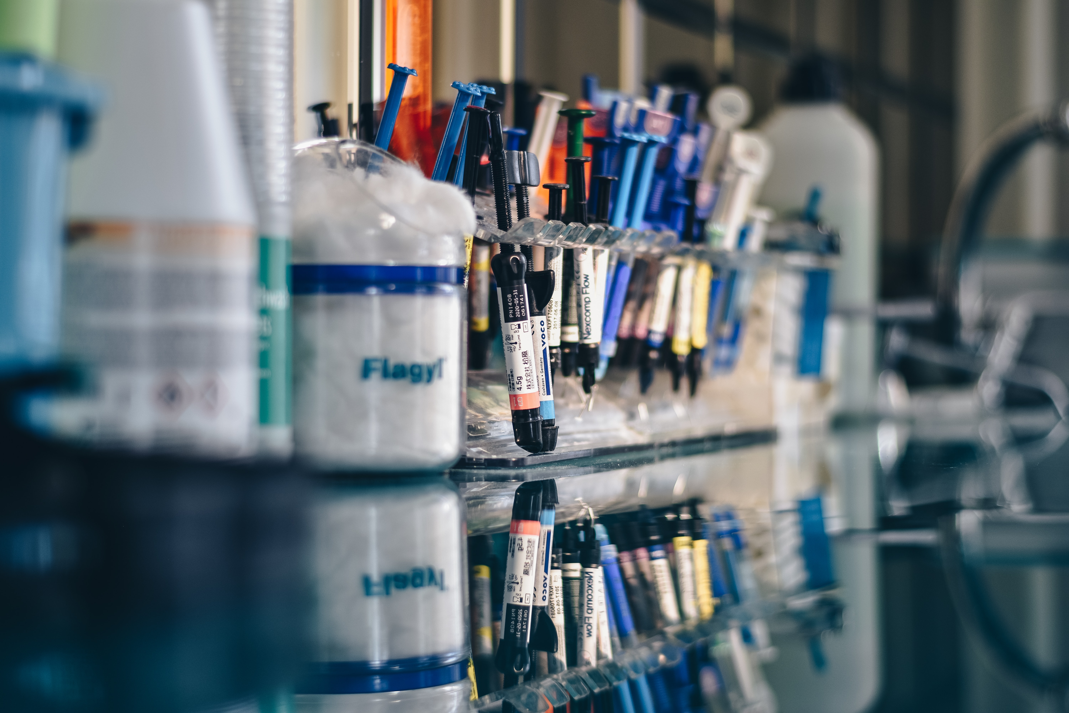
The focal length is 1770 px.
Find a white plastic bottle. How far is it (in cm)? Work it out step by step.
Pixel: (843, 201)
Endpoints: (805, 60), (866, 406)
Size in pixels = √((866 - 805)² + (406 - 60)²) = 351 px
Actual size ≈ 24.0 cm
Depth = focal length × actual size / size in pixels = 1770 × 24.0 / 351 = 121.0 cm
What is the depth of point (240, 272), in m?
0.57
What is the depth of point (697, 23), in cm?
139.8
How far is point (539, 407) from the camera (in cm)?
76.6
